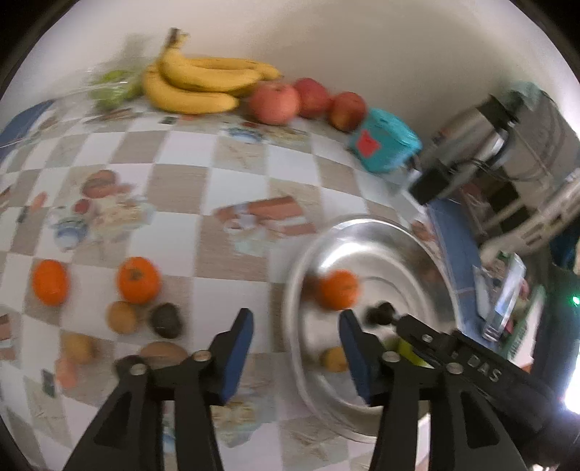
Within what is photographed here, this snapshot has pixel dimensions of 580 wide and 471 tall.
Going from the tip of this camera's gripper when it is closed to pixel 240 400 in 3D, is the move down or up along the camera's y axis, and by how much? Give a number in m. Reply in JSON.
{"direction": "down", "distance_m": 0.079}

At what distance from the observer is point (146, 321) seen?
0.142 metres

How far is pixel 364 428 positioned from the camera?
14.0 centimetres

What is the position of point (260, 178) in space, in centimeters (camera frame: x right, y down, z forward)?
(-3.7, -8.5, 23.5)

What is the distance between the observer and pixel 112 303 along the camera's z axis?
12.3 cm

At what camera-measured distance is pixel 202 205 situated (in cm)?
19.8

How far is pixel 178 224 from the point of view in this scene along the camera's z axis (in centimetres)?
18.3

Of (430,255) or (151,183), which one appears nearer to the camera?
(151,183)

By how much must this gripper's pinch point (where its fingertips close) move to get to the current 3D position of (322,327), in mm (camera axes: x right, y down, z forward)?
(26, 30, 62)

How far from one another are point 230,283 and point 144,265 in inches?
2.89

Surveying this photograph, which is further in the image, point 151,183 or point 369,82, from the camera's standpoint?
point 369,82

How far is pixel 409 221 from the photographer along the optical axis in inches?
12.13

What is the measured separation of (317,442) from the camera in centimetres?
14.4

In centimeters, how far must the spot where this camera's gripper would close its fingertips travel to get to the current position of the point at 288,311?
2.6

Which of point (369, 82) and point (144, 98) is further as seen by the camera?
point (369, 82)

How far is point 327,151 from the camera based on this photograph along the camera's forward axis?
304mm

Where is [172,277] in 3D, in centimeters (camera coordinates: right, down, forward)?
(-10.0, 1.8, 16.5)

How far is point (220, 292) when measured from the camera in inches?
6.89

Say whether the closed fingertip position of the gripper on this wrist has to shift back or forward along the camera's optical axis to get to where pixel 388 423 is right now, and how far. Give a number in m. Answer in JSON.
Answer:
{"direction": "back", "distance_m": 0.086}

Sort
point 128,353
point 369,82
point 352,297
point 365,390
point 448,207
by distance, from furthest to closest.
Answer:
1. point 448,207
2. point 369,82
3. point 352,297
4. point 128,353
5. point 365,390

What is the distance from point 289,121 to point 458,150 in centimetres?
33.5

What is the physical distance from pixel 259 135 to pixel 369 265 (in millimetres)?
218

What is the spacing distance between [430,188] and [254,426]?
1.133 ft

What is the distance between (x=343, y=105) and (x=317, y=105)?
0.158 feet

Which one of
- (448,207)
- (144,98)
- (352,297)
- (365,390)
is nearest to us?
(365,390)

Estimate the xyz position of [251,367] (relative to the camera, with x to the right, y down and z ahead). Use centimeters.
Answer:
(-3.4, 8.9, 15.9)

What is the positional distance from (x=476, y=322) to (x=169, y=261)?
18.40 inches
